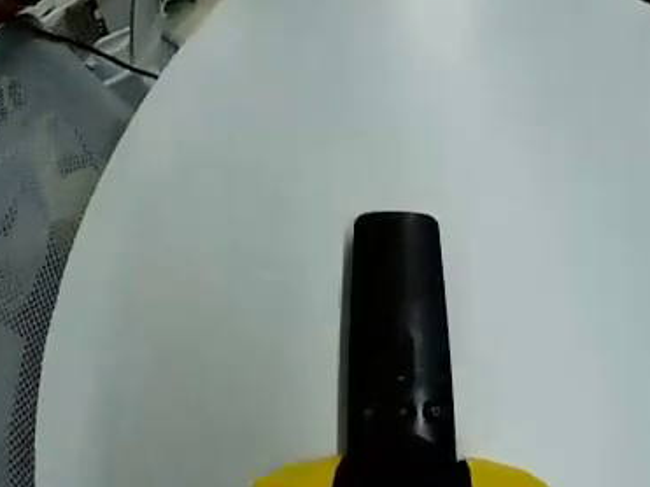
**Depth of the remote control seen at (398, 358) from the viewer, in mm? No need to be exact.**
114 millimetres

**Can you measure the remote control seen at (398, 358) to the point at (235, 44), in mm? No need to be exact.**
331 millimetres

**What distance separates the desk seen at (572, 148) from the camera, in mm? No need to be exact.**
190 millimetres

